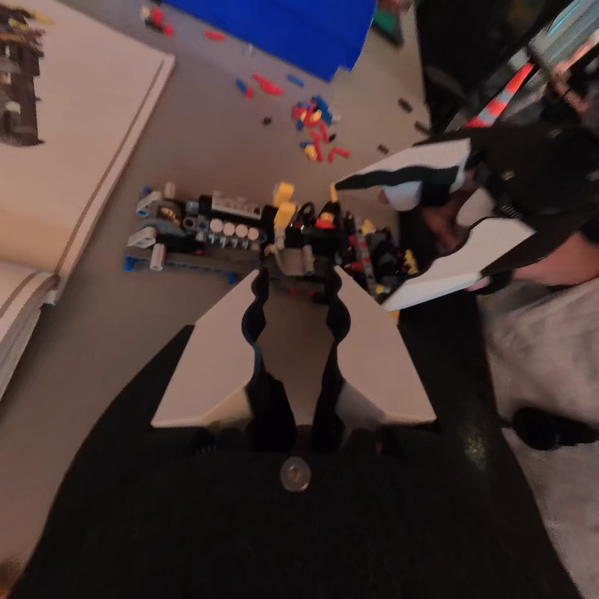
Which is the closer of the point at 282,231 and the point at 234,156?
the point at 282,231

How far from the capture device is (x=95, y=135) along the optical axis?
0.624ft

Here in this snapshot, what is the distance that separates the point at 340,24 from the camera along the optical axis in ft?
1.048

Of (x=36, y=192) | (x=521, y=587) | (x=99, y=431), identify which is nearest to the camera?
(x=521, y=587)

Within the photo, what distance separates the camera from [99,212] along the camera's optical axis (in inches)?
6.67

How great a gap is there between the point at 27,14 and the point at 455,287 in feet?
1.305

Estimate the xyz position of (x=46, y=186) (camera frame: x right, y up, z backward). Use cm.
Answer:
(-16.2, 7.2, -16.1)

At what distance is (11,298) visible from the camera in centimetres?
11.9

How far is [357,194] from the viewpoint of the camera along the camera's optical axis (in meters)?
0.306

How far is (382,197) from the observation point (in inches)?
10.80

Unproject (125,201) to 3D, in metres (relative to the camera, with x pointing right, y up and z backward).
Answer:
(-0.127, 0.072, -0.183)

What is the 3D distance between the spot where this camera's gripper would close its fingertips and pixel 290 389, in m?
0.084

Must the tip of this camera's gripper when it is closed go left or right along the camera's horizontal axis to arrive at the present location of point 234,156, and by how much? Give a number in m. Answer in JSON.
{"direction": "left", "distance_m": 0.063}

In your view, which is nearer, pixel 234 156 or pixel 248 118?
pixel 234 156

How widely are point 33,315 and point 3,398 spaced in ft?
0.133

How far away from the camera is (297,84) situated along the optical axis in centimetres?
34.8

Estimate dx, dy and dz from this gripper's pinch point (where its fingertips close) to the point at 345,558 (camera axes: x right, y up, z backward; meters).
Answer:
(0.007, -0.056, 0.113)

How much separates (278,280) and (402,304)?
9.3 cm

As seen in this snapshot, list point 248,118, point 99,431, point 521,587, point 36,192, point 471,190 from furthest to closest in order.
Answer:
point 248,118 → point 471,190 → point 36,192 → point 99,431 → point 521,587

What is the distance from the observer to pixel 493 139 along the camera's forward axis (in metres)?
0.180

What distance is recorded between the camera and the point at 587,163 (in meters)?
0.154

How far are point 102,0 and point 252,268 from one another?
322 millimetres

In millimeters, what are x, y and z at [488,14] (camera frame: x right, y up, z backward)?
(630, 950, -837)

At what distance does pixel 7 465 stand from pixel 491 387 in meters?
0.337

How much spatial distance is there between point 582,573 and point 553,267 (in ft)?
0.672

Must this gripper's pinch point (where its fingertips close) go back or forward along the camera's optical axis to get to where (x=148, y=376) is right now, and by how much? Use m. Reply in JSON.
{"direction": "back", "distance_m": 0.078}
